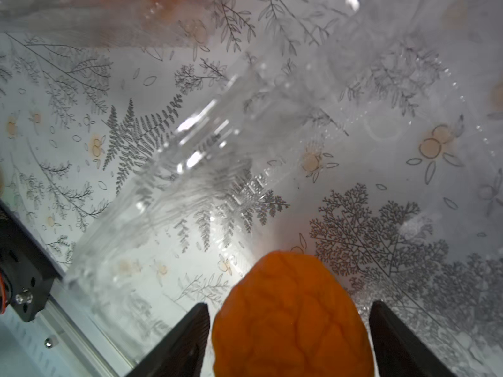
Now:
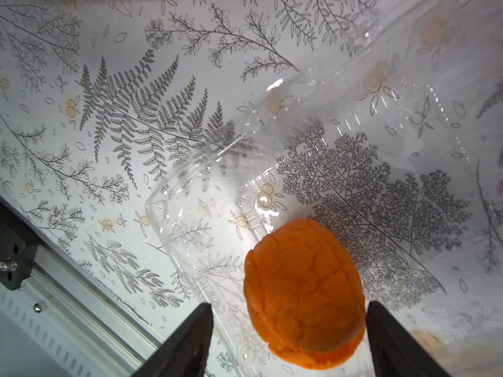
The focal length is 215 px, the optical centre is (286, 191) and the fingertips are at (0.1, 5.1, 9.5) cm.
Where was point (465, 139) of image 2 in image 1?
out of view
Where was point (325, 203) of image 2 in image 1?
[364, 277]
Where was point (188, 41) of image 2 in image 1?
[219, 88]
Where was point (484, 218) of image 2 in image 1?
out of view
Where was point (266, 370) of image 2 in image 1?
out of view
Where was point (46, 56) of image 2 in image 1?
[77, 95]
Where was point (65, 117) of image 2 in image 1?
[90, 155]
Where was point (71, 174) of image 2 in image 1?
[91, 213]
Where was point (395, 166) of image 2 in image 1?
[455, 245]
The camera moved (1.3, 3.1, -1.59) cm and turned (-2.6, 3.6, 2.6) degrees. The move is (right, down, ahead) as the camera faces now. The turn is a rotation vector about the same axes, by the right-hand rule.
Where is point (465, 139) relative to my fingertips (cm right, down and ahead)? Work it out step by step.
In image 1: out of view, so can't triangulate
Estimated depth ≈ 12.1 cm
Right of the camera ≈ 10.1 cm
Down from the camera ≈ -2.7 cm
Offset = (right, down, depth) - fingertips = (10.1, -2.7, 12.1) - (0.1, 5.1, 9.5) = (10.0, -7.8, 2.6) cm
Would the fingertips close on that exact spot? no
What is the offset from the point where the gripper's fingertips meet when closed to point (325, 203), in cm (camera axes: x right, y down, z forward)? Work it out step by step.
In image 1: (364, 277)
Lens distortion: small
Without the rotation = (364, 277) rotated by (2.6, -3.6, -2.6) degrees = (351, 261)
Parallax in y = 261 - 203 = 58 px
Pixels from centre = 261 - 191 = 70 px
Depth = (focal length × move down - pixels from centre × move ahead) / parallax = (215 × 3.1 - 70 × (-1.59)) / 58 = (666.5 - (-111.3)) / 58 = 777.8 / 58 = 13.4 cm
Right of the camera = (x - centre x) × depth / focal length = (325 - 286) × 13.4 / 215 = 2.4 cm
Down from the camera = (y - centre y) × depth / focal length = (203 - 191) × 13.4 / 215 = 0.7 cm
Offset = (right, down, depth) - fingertips = (2.4, 0.7, 13.4) - (0.1, 5.1, 9.5) = (2.3, -4.4, 3.9) cm
Would the fingertips close on that exact spot? no
